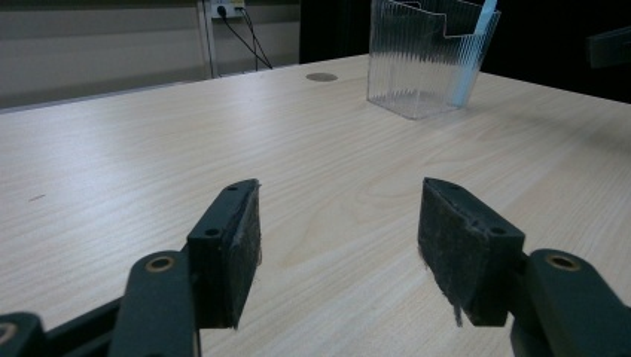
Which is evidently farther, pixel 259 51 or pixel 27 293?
pixel 259 51

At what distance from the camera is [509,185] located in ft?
0.81

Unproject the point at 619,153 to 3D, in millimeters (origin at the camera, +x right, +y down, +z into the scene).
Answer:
(288, -22, 302)

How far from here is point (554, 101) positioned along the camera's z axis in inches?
16.58

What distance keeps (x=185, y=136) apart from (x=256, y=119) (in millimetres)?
75

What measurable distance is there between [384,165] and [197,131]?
0.582 ft

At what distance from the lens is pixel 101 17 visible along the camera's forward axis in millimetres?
1231

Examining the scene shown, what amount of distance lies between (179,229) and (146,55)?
1.48 metres

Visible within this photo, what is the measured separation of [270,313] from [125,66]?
1543mm

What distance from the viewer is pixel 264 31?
1643 millimetres

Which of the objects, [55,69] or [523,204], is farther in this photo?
[55,69]

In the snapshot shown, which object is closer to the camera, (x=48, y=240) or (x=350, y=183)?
(x=48, y=240)

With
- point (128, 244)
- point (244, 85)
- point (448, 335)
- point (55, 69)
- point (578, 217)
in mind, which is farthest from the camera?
point (55, 69)

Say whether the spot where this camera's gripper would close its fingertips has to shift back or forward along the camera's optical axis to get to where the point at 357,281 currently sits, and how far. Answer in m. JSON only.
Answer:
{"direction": "forward", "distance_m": 0.051}

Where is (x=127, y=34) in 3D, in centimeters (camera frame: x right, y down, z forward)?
(-76.6, -58.6, 131.1)

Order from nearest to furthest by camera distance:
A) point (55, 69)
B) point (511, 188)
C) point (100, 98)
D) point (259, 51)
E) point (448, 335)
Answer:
point (448, 335)
point (511, 188)
point (100, 98)
point (55, 69)
point (259, 51)

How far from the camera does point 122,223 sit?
0.624ft

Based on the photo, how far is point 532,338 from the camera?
0.205 feet

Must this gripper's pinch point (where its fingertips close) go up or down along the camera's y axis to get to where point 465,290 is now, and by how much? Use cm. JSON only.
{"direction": "down", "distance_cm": 2.0}

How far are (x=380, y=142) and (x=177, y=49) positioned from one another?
4.748ft

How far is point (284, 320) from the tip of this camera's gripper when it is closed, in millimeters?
69

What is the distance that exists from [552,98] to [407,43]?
0.835 ft

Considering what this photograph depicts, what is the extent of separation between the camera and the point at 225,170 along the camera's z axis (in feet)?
0.81

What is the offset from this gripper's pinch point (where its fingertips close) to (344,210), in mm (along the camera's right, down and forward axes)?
(9, 15, 100)

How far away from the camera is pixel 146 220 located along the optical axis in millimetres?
194

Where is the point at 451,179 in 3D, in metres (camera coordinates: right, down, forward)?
(0.108, 0.001, 0.253)

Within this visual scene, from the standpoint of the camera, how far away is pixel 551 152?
0.985 ft
